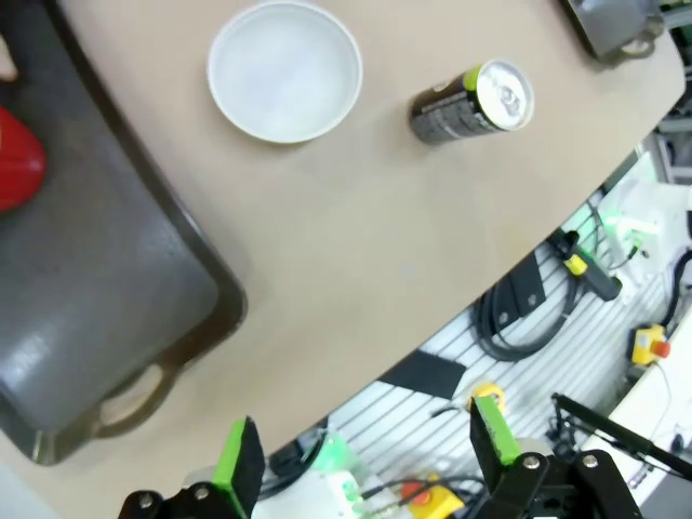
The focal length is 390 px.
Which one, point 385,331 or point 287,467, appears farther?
point 287,467

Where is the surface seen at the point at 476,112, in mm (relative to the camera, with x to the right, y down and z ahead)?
(89, -104, 243)

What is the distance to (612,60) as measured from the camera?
15.16 inches

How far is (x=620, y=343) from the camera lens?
70.7 centimetres

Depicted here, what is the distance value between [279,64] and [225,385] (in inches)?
11.10

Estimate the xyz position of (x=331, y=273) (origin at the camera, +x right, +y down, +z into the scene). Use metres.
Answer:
(-0.012, 0.006, 0.340)

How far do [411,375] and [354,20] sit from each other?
1.476 ft

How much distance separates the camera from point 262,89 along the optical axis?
296mm

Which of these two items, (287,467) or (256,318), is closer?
(256,318)

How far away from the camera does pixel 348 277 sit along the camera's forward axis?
0.345 m

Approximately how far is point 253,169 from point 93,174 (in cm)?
13.5

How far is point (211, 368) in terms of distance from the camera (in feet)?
1.054

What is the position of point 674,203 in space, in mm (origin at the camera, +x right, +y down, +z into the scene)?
(577, -108, 509)

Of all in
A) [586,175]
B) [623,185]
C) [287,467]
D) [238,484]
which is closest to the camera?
[238,484]

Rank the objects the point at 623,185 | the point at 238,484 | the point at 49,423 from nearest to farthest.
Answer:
the point at 238,484 < the point at 49,423 < the point at 623,185

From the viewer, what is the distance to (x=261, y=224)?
1.036ft

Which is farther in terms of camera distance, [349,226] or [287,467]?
[287,467]

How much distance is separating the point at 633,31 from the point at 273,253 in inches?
25.31

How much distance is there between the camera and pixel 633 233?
0.602m

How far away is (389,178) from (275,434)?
0.857 feet

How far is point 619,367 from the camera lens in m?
0.720

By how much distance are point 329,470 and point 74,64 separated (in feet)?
1.898

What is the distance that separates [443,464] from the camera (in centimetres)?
59.8
